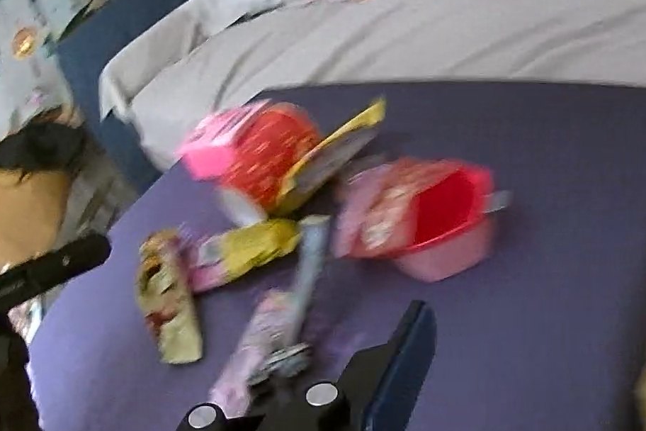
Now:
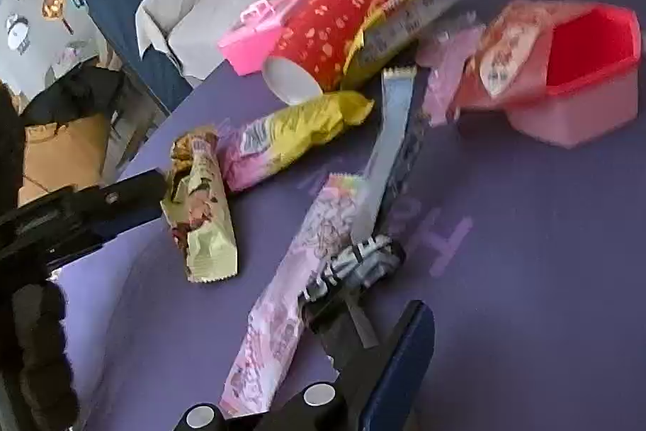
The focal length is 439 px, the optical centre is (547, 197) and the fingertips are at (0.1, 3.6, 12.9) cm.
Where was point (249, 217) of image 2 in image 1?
[208, 315]
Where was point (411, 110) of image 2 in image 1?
[321, 251]
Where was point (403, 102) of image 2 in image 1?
[316, 244]
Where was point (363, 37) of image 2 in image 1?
[292, 180]
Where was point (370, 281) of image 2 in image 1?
[294, 373]
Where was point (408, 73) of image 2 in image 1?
[321, 220]
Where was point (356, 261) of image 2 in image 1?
[285, 359]
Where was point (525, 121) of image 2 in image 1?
[403, 262]
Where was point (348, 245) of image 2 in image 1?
[280, 346]
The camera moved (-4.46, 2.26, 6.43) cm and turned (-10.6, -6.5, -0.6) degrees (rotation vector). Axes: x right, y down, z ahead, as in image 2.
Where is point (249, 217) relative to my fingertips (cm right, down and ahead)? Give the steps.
Match in image 1: (208, 315)
Lens distortion: too large to triangulate
Depth by eye ≈ 20.2 cm
Right of the camera ≈ -16.4 cm
Down from the camera ≈ 1.1 cm
Offset = (right, down, depth) - fingertips = (-16.4, 1.1, 20.2) - (0.1, 3.6, 12.9) = (-16.5, -2.5, 7.3) cm
If I closed now, would that point be between the fingertips? no
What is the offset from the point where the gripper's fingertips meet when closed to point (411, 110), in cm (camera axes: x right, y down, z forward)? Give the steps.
Match in image 1: (321, 251)
Lens distortion: too large to triangulate
Depth by eye ≈ 17.2 cm
Right of the camera ≈ -5.6 cm
Down from the camera ≈ -3.6 cm
Offset = (right, down, depth) - fingertips = (-5.6, -3.6, 17.2) - (0.1, 3.6, 12.9) = (-5.7, -7.2, 4.3) cm
If I closed now, would that point be between the fingertips? no
